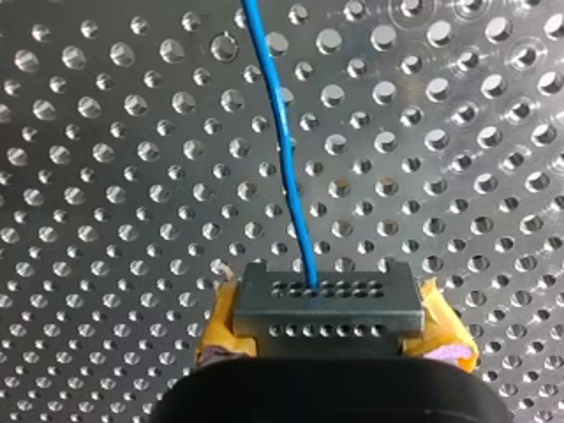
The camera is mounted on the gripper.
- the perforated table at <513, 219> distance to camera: 22 centimeters
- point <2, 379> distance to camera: 32 centimeters
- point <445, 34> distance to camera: 19 centimeters
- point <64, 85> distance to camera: 22 centimeters
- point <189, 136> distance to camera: 22 centimeters
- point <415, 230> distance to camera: 23 centimeters
